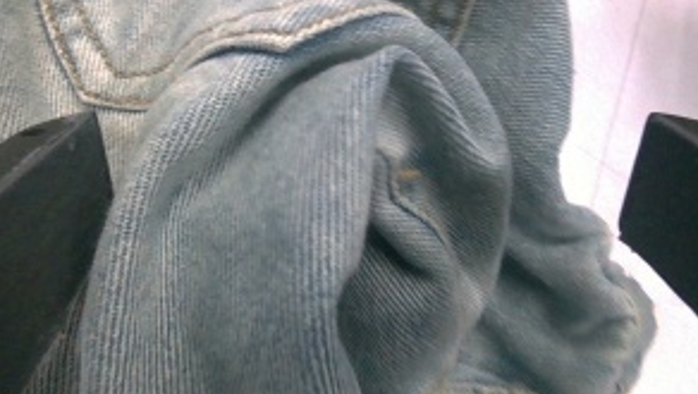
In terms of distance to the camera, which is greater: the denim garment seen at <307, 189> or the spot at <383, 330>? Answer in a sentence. The spot at <383, 330> is deeper.
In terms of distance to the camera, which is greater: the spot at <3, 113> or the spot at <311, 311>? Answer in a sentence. The spot at <3, 113> is deeper.
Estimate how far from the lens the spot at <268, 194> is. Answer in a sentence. The spot at <268, 194> sits about 7.2 centimetres away.
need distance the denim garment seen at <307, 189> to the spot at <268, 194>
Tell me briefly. Somewhere around 0.6 centimetres.
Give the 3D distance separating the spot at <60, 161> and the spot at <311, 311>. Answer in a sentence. I get 4.2 centimetres.
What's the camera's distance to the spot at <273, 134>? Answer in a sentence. Its depth is about 7.8 centimetres.
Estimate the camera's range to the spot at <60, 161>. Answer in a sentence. I'd say 7.2 centimetres.
